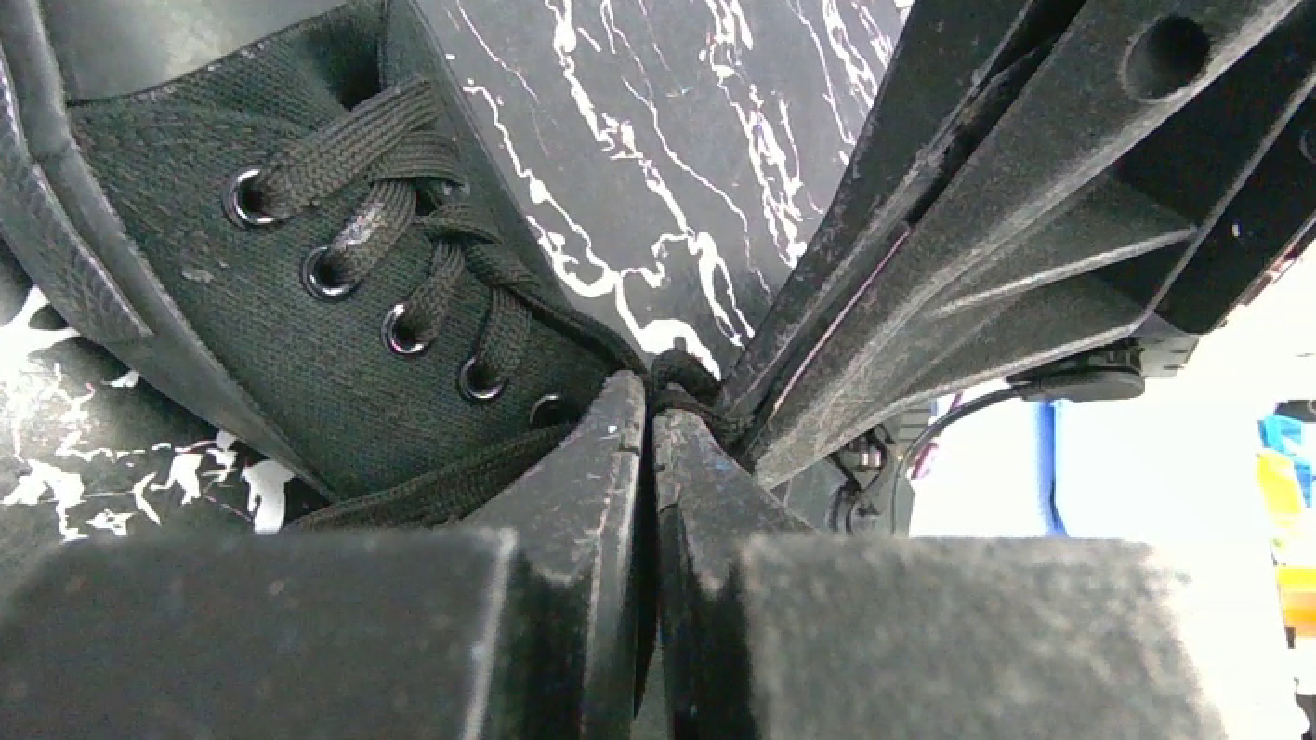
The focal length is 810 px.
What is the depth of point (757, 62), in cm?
37.0
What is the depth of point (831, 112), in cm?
43.6
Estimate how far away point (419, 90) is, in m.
0.147
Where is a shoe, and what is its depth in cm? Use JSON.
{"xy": [216, 144], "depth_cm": 11.6}
